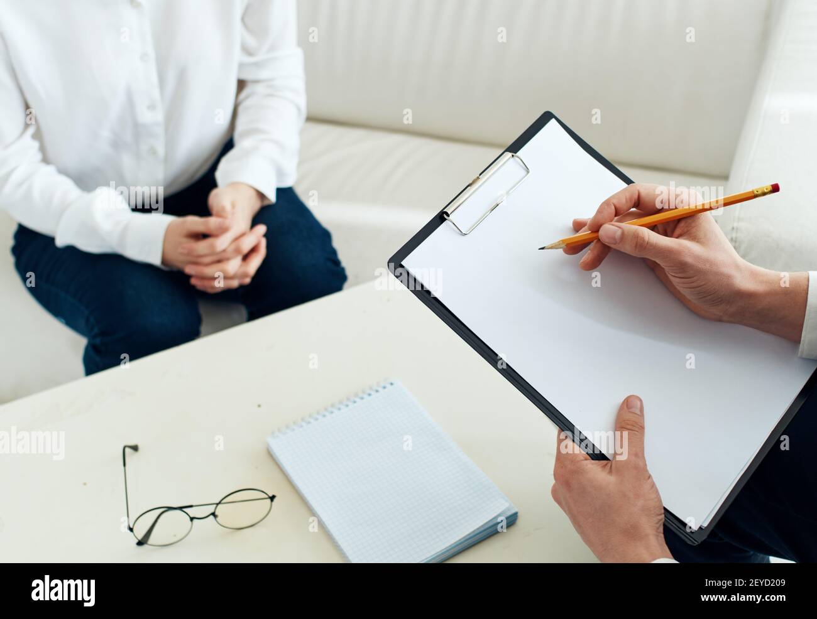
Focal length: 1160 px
- What length does the yellow pencil at (670,216) have?
- 7.5 inches.
- What length does the spiral notepad at (389,478) have?
- 8.0 inches.
- What's the blank white paper at (609,329)'s width?
- About 9.6 inches, judging by the image.
- Give me the width of the eyeglasses at (182,522), please.
- It measures about 4.6 inches.
